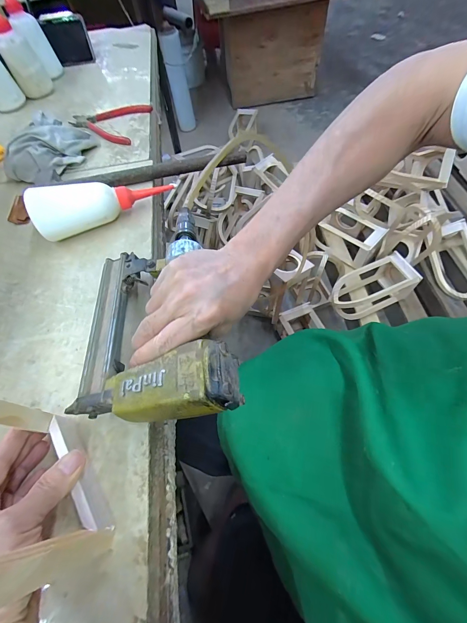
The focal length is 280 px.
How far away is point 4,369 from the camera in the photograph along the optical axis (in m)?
0.294

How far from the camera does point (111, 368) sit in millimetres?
243

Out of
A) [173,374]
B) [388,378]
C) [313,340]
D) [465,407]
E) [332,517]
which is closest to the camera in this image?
[173,374]

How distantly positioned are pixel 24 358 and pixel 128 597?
23.8 centimetres

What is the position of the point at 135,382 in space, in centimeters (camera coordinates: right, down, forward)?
(-7.4, 5.4, 20.9)

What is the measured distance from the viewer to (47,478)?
0.658ft

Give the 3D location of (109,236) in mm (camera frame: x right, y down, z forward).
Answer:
(-170, -102, 379)

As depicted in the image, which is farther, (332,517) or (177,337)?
(332,517)

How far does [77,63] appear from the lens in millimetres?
661

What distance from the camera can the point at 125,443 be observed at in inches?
9.87

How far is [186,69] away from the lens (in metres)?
2.098

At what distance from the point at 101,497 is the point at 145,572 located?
0.206 feet

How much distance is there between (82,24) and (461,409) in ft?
3.286

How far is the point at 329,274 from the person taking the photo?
1.140m

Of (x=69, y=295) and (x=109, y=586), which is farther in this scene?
(x=69, y=295)

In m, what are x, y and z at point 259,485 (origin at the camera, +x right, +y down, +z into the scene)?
(0.028, 0.185, 0.296)

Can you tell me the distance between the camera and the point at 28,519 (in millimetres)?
174

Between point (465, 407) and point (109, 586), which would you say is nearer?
point (109, 586)

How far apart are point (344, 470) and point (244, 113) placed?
1952 millimetres

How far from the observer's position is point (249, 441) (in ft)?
1.045

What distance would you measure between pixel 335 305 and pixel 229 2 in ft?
5.492

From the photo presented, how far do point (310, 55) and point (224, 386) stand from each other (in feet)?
7.302

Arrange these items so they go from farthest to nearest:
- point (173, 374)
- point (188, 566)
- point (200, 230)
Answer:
point (200, 230) > point (188, 566) > point (173, 374)
